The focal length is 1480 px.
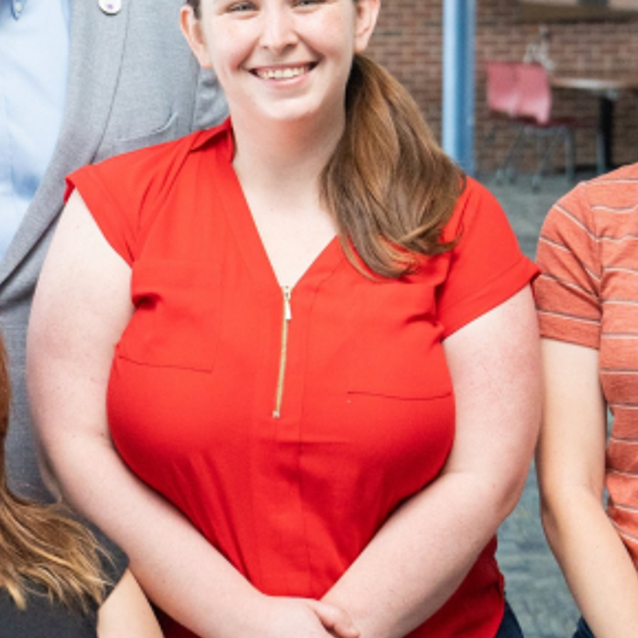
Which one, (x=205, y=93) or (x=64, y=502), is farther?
(x=205, y=93)

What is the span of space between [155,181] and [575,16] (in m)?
12.2

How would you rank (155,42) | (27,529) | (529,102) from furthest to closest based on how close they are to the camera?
(529,102) → (155,42) → (27,529)

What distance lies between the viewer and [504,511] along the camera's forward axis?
1.62m

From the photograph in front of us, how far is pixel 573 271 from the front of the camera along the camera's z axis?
167 centimetres

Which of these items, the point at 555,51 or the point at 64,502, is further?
the point at 555,51

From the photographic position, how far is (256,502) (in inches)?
60.9

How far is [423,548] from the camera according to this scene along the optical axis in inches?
61.4

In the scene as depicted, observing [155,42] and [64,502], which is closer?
[64,502]

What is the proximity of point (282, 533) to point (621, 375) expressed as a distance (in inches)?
15.8

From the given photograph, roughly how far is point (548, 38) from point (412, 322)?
1241cm

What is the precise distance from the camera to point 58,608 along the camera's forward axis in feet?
4.81

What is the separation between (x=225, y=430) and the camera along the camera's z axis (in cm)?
153

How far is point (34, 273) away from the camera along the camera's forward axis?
6.13ft

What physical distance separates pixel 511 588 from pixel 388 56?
9400 mm

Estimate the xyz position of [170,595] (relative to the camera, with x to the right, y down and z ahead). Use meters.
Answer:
(-0.15, 0.29, 1.55)

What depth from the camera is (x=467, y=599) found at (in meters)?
1.67

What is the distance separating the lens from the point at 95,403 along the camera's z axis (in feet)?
5.28

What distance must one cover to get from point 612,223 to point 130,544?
635 millimetres

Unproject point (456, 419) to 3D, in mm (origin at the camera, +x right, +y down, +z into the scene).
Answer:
(145, 106, 1599)

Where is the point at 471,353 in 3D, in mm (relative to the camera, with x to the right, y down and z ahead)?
(161, 36, 1596)

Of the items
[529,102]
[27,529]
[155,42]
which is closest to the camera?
[27,529]

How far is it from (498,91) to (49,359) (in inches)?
441
